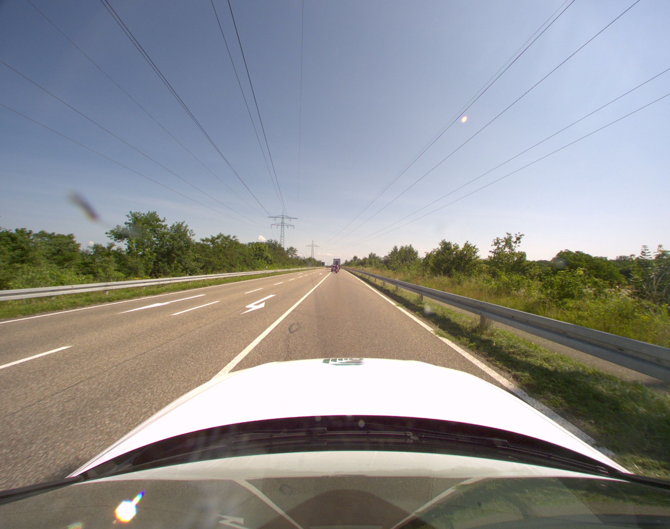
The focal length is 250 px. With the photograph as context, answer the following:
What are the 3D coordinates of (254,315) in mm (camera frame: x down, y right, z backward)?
(1562, -2544, -7535)

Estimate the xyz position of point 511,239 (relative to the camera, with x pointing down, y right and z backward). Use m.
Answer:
(-1.51, 10.96, -15.95)

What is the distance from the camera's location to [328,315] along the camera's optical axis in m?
7.39

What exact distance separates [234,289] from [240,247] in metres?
35.3

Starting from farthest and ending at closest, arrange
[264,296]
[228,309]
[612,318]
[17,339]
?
[264,296], [228,309], [612,318], [17,339]

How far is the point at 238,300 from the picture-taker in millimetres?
10731

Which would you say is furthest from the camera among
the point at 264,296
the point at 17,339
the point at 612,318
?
the point at 264,296

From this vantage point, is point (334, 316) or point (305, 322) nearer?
point (305, 322)

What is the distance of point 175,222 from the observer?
30492 millimetres

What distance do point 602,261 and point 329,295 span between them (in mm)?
63261

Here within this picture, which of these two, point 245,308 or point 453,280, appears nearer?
point 245,308

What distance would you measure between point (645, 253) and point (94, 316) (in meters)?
17.7

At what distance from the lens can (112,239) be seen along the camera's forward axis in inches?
961

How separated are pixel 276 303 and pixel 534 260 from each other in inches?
615

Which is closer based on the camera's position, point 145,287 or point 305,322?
point 305,322

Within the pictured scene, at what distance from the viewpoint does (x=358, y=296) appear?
40.3 feet

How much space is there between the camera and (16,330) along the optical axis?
19.4 ft

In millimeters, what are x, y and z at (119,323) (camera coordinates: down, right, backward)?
(1565, -5799, -6587)

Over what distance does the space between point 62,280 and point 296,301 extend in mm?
11606

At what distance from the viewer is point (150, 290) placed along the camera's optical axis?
41.5ft

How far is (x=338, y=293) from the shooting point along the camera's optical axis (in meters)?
13.6

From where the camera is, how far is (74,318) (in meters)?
7.26

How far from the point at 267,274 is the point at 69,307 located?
24607 mm
